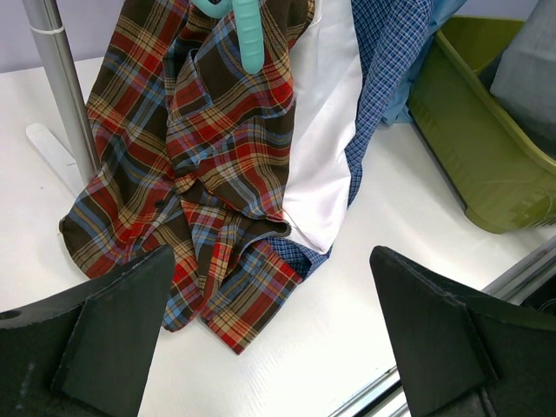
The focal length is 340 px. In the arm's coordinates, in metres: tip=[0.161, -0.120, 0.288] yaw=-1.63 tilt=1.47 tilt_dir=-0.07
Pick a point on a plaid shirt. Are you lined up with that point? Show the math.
Plaid shirt: at (192, 130)
Spot straight below the gripper: (238, 370)
Error right in the image ≈ -0.079 m
Error up in the image ≈ 0.235 m
Image right, in the arm's axes = (cos(yaw), sin(yaw)) = (cos(-1.63), sin(-1.63)) = (-0.059, -0.998)
Image up, in the arm's axes = (-sin(yaw), cos(yaw)) = (0.998, -0.059)
Move = error right · image right + error up · image up = -0.079 · (-0.059, -0.998) + 0.235 · (0.998, -0.059) = (0.239, 0.065) m
New position = tip + move = (0.161, -0.120) + (0.239, 0.065) = (0.400, -0.055) m
Distance to move = √(0.239² + 0.065²) = 0.248 m
Lined up (within 0.02 m)? 0.248 ≥ 0.02, so no
